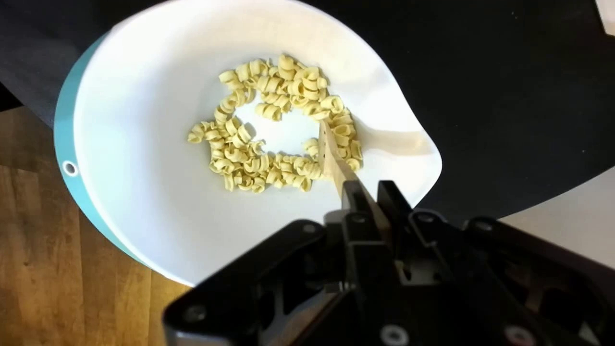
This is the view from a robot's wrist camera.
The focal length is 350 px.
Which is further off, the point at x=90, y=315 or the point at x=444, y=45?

point at x=90, y=315

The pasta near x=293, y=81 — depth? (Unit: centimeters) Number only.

36.1

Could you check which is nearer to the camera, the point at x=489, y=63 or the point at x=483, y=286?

point at x=483, y=286

